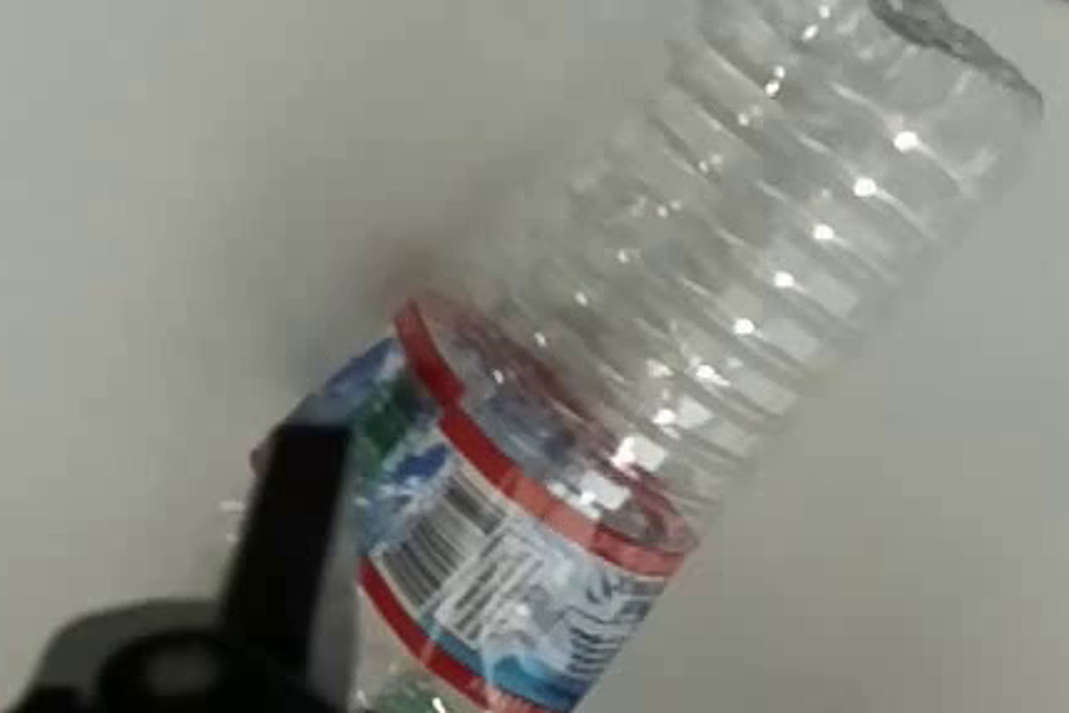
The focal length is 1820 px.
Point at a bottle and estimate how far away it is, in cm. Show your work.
Pixel: (578, 381)
Edge pixels: (493, 231), (758, 447)
Size in pixels = sqrt((758 - 493)**2 + (447 - 231)**2) = 342 px
Real size ~ 6.7 cm
Distance from the camera = focal length * real size / size in pixels = 1820 * 6.7 / 342 = 35.7 cm
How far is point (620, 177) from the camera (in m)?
0.34
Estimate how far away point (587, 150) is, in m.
0.34
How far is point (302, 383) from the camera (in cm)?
34.8
